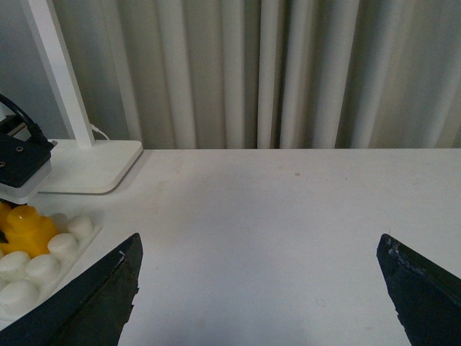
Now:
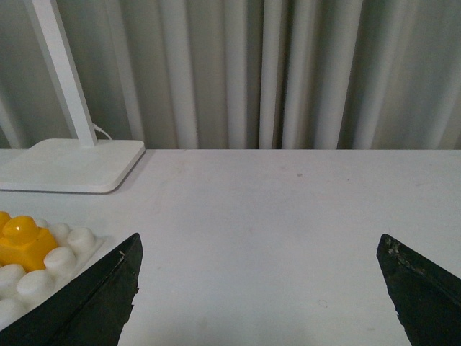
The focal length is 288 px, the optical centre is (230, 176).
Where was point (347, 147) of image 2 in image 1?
[345, 146]
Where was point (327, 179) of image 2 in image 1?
[325, 178]
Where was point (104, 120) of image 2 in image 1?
[102, 120]
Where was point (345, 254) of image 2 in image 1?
[343, 253]
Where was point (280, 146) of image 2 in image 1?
[278, 146]
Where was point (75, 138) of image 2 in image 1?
[73, 138]
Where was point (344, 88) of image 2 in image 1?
[342, 87]
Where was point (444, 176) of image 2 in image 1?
[441, 175]
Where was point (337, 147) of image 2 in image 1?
[335, 146]
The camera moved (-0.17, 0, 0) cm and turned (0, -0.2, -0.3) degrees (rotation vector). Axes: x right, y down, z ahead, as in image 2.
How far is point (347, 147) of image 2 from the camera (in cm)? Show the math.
Same point in image 1: (345, 146)
Lens distortion: small
Corrected for the turn = (345, 146) rotated by (0, 0.2, 0.3) degrees = (346, 147)
Shift in x = 346 - 347 = -1 px, too small to triangulate
Depth ~ 59.8 cm
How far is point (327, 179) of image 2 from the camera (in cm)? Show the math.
Same point in image 1: (325, 178)
Lens distortion: small
Corrected for the turn = (325, 178) rotated by (0, 0.2, 0.3) degrees = (326, 179)
Shift in x = 326 - 327 = -1 px, too small to triangulate
Depth ~ 46.0 cm
